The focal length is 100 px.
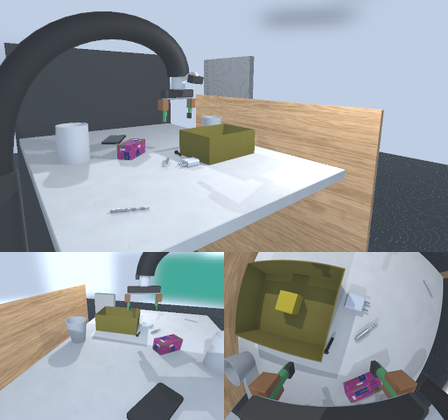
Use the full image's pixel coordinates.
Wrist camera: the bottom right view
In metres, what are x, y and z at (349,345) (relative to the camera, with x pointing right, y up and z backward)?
(0.035, -0.024, -0.254)

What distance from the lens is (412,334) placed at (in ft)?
0.85

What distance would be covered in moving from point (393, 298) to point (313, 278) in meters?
0.22

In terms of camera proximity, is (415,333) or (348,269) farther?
(415,333)

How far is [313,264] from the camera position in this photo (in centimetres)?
13.6

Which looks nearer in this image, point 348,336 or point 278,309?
point 278,309

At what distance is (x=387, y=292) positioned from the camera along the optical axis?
228mm

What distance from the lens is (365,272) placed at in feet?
0.70

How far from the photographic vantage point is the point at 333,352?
0.26m

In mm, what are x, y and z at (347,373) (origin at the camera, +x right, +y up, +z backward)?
(31, -104, -271)

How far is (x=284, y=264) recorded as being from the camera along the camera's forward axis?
0.466 feet

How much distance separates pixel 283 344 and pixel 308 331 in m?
0.07

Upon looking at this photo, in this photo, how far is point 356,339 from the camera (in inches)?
9.44

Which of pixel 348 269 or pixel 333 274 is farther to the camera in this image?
pixel 348 269

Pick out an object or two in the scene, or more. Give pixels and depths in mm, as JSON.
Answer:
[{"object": "box", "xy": [362, 387], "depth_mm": 229}, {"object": "cube", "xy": [288, 302], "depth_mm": 180}, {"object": "bolt", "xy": [328, 346], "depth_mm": 240}, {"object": "cup", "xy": [240, 366], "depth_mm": 174}, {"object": "plug", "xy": [364, 332], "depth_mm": 236}, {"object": "bin", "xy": [283, 326], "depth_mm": 230}]

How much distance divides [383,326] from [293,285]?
25.2cm

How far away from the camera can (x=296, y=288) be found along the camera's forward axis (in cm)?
21.3

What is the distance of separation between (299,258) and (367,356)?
32.1 centimetres
